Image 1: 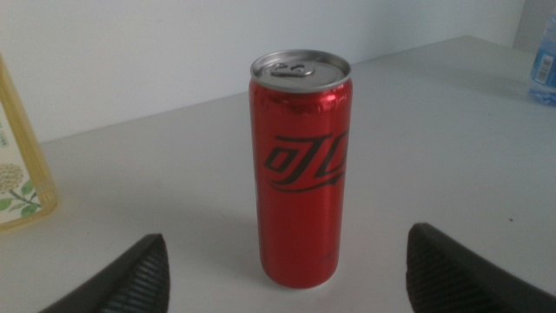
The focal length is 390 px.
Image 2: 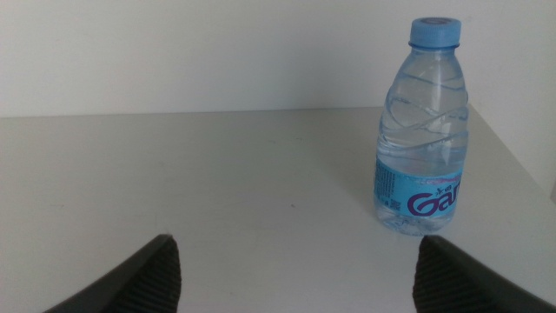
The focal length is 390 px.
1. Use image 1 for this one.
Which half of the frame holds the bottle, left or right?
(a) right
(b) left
b
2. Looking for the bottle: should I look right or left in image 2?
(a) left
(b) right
b
